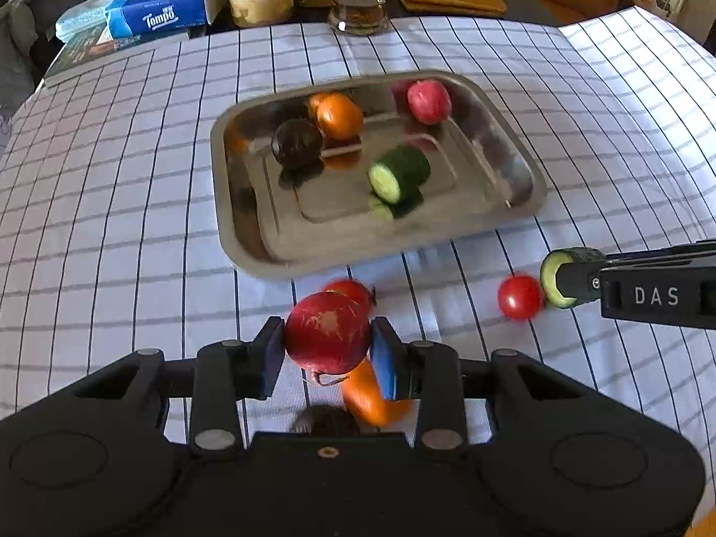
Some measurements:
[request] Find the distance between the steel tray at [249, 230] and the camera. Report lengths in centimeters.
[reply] 27.8 cm
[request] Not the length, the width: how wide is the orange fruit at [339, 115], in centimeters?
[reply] 3.9 cm
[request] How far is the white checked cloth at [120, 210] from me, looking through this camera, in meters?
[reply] 0.313 m
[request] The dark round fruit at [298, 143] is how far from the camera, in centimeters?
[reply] 31.1 cm
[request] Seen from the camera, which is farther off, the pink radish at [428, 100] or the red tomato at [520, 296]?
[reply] the pink radish
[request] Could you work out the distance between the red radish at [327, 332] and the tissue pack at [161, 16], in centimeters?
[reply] 50.6 cm
